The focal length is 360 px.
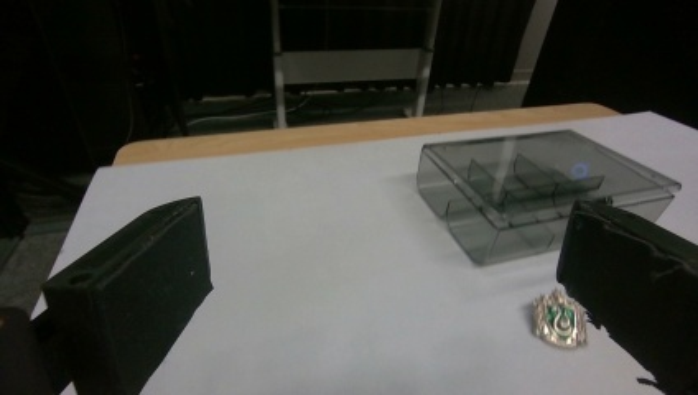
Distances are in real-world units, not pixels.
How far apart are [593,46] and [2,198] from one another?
6.364 feet

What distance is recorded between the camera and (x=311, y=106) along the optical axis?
6.953 feet

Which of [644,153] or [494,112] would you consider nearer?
[644,153]

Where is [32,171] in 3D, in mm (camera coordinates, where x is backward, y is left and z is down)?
(-1111, 993, -83)

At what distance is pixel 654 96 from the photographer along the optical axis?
39.39 inches

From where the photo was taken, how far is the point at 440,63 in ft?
7.712

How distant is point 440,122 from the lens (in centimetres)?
55.6

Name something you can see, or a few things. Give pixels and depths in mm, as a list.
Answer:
- box (544,191): 283 mm
- badge (563,320): 235 mm

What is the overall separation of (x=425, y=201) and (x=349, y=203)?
0.075 meters

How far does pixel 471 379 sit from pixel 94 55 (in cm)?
137.0

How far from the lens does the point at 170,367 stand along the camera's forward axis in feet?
0.667

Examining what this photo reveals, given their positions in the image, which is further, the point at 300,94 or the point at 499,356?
the point at 300,94

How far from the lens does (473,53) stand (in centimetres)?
237.3

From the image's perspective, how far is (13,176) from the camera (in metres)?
1.088

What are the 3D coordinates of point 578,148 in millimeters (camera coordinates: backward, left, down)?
(-350, -227, -49)

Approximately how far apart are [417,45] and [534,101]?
94.1cm

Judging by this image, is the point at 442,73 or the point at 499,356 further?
the point at 442,73

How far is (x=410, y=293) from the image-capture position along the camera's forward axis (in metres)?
0.257
